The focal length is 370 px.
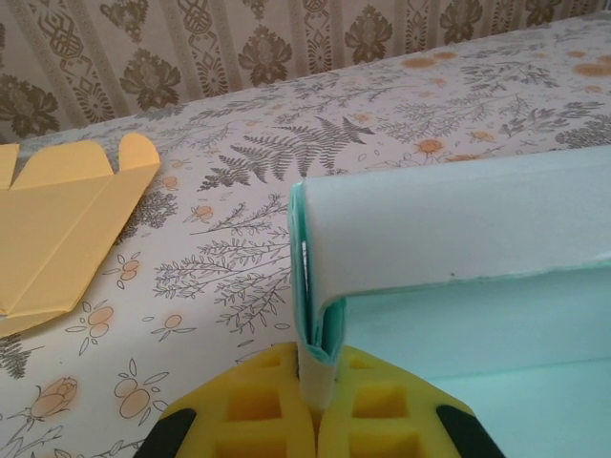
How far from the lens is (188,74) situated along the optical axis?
1.476ft

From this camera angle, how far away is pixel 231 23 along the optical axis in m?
0.432

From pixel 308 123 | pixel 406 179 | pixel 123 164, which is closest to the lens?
pixel 406 179

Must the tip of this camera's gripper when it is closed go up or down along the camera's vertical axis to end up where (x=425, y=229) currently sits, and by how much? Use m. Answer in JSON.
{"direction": "up", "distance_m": 0.034}

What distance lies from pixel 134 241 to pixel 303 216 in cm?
19.9

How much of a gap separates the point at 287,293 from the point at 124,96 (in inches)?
14.77

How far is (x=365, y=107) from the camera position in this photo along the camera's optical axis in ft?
1.212

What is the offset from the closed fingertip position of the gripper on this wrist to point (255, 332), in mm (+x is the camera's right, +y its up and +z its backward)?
(-28, -16, -87)

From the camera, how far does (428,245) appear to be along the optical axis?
0.216ft

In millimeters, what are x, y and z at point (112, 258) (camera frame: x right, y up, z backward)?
(-125, -18, -235)

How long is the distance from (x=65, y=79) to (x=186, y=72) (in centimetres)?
13.2

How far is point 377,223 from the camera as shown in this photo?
0.070 metres

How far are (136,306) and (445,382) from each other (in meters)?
0.159

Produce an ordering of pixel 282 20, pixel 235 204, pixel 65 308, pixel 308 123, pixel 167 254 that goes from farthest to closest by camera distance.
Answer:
pixel 282 20, pixel 308 123, pixel 235 204, pixel 167 254, pixel 65 308

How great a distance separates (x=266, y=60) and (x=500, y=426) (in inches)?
17.90

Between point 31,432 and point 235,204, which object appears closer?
point 31,432

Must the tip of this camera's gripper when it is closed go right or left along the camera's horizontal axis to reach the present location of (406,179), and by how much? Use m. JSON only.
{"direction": "right", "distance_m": 0.019}

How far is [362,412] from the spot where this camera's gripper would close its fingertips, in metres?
0.026

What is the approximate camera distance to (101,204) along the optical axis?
26.7cm

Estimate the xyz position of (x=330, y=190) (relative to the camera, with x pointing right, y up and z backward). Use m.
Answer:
(0.005, 0.008, -0.078)

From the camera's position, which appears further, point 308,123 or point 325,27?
point 325,27

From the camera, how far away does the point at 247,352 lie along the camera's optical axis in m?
0.173

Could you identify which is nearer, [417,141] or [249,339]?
[249,339]

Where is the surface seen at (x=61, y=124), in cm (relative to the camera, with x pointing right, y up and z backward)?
(-29.4, 12.5, -43.8)

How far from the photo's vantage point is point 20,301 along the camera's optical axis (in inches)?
7.96

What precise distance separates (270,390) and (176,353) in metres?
0.124

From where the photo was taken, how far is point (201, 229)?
0.247 metres
